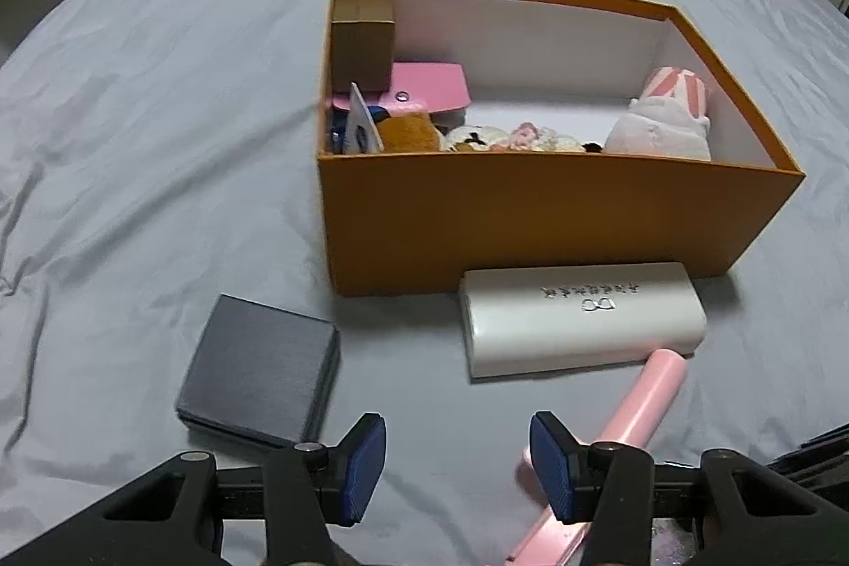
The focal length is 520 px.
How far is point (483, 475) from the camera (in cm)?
26.6
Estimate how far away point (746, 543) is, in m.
0.06
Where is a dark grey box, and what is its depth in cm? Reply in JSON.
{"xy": [262, 369], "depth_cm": 24.5}
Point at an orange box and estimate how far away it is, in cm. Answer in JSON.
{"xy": [561, 58], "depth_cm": 40.4}
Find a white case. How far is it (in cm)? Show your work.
Location: (533, 318)
Edges: (579, 266), (587, 366)
Span in pixels = √((587 - 579)² + (366 - 266)²) = 100 px
Real span ≈ 6.0 cm
Depth = focal length × real span / span in pixels = 520 × 6.0 / 100 = 31.2 cm
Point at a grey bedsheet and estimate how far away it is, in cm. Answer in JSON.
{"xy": [131, 174], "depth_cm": 32.6}
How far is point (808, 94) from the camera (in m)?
0.56
